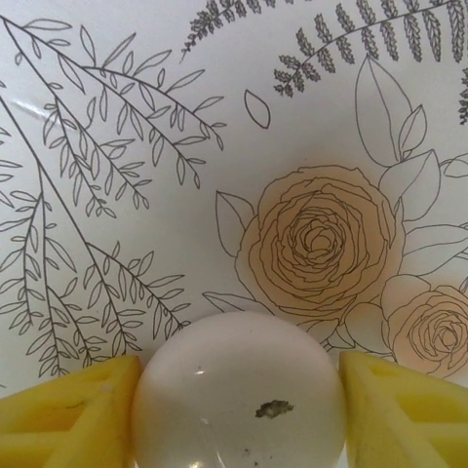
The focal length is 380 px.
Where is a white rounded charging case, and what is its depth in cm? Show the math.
Pixel: (240, 395)
Opposite edges: (136, 390), (342, 390)
Apparent size = 342 - 136 = 206 px
Real size ~ 4.5 cm
Depth = focal length * real size / apparent size = 380 * 4.5 / 206 = 8.3 cm
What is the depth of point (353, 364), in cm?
8.2
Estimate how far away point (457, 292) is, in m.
0.100
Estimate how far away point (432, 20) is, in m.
0.086
